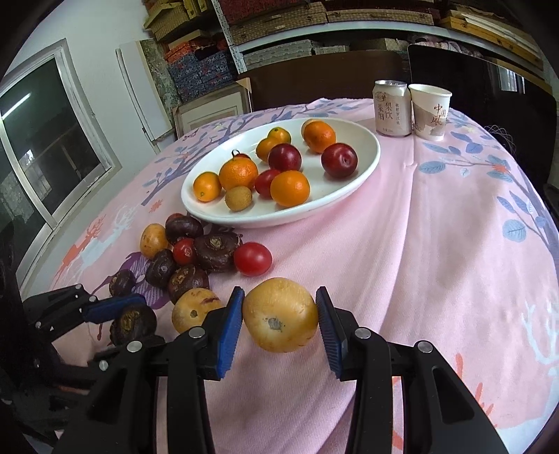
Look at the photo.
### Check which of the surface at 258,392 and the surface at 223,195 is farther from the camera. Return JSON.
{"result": "surface at 223,195"}

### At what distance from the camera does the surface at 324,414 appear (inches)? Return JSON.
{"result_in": 3.6}

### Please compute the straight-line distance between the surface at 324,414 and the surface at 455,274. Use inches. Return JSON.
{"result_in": 5.2}

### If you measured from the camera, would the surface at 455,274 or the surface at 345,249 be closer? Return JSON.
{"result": "surface at 455,274"}

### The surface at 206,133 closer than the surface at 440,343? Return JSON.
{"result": false}

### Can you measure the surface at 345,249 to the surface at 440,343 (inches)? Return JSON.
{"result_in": 4.2}

